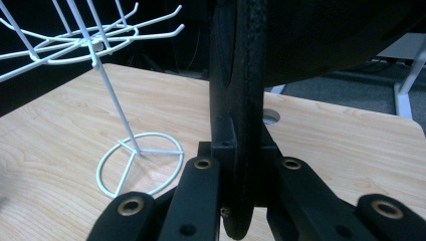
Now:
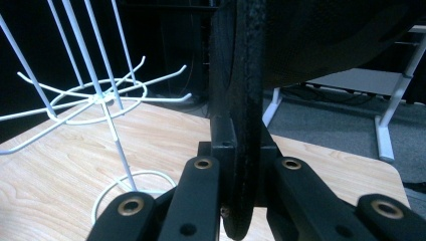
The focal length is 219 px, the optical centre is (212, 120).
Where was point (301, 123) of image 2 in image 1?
[314, 93]
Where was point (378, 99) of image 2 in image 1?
[398, 66]
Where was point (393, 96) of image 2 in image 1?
[416, 61]
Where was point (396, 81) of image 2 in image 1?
[421, 43]
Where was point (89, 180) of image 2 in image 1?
[94, 143]
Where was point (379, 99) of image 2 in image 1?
[399, 66]
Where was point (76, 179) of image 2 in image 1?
[81, 142]
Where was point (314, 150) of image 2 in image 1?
[327, 108]
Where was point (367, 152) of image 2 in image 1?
hidden
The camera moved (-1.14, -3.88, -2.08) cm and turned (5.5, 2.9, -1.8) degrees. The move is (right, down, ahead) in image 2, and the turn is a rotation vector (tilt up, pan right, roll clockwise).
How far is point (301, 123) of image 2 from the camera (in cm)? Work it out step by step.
Match in image 1: (314, 93)
Lens distortion: small
With the camera's turn undone = (314, 93) rotated by (-5.5, -2.9, 1.8) degrees = (301, 117)
Shift in y = 117 - 123 = -6 px, too small to triangulate
Depth: about 163.1 cm
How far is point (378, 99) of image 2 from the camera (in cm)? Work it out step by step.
Match in image 1: (398, 66)
Lens distortion: small
With the camera's turn undone = (398, 66) rotated by (-5.5, -2.9, 1.8) degrees = (378, 95)
Shift in y = 95 - 99 = -4 px, too small to triangulate
Depth: about 188.5 cm
